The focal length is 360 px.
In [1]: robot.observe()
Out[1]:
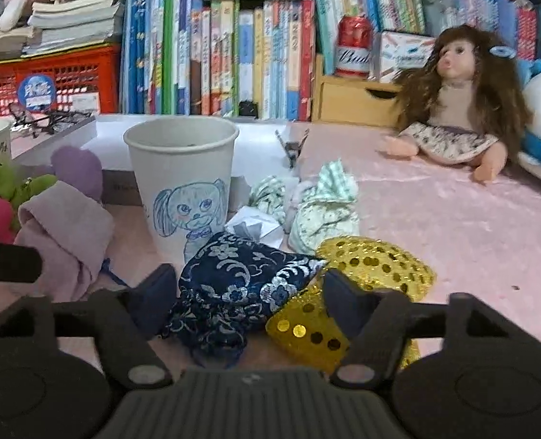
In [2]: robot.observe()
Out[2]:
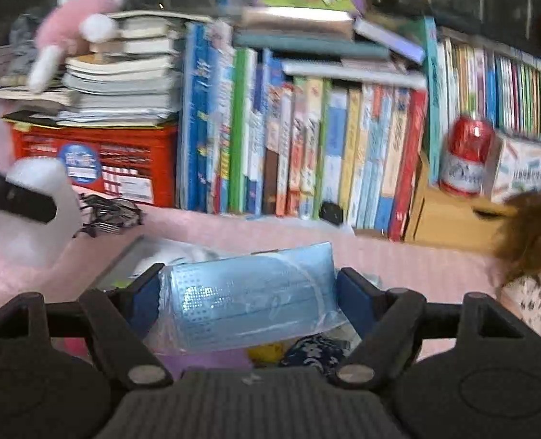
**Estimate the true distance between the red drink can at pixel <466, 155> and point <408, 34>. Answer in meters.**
0.194 m

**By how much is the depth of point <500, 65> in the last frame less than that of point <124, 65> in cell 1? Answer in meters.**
0.157 m

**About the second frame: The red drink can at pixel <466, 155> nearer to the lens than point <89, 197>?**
Yes

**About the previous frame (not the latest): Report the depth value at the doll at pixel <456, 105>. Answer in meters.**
0.451 m

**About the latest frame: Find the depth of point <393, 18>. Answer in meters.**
0.453 m

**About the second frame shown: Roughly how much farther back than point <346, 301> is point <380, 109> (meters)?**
0.346 m

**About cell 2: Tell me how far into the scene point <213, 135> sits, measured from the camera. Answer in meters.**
0.508 m

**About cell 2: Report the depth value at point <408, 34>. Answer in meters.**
0.443 m

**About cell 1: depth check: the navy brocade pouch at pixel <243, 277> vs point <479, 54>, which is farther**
Point <479, 54>

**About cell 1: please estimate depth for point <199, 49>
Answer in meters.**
0.594 m

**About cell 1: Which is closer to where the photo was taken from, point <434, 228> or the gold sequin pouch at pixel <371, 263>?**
The gold sequin pouch at pixel <371, 263>

